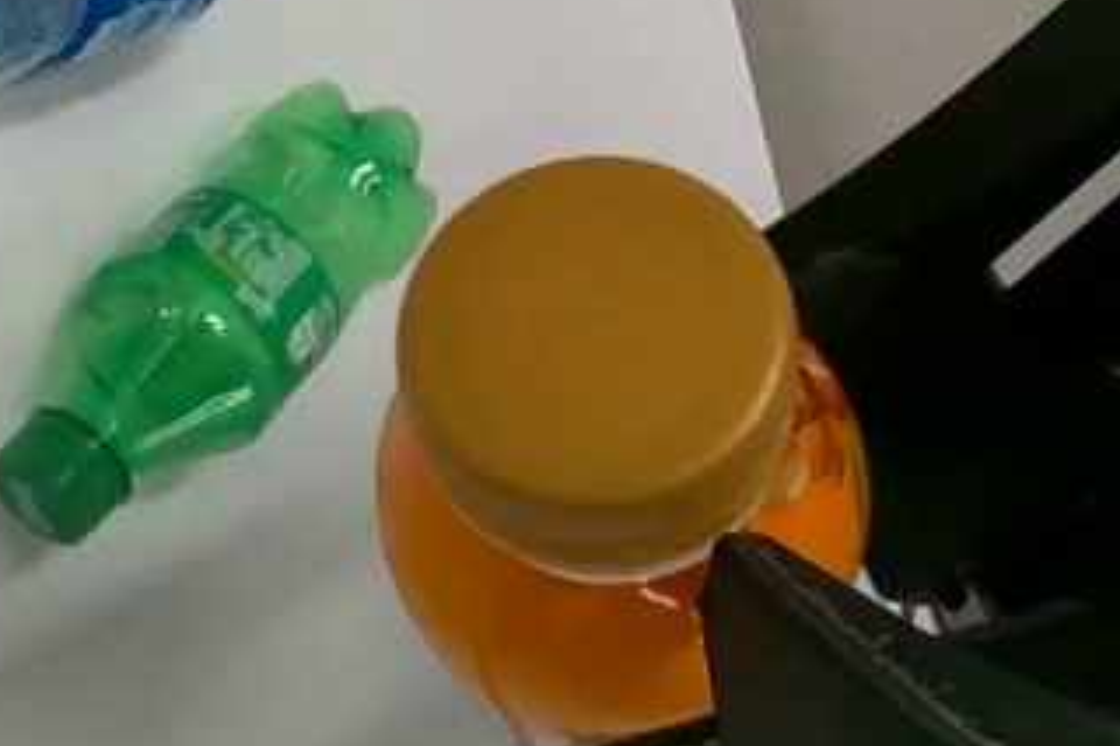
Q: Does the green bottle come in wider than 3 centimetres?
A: yes
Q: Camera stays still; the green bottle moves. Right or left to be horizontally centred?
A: right
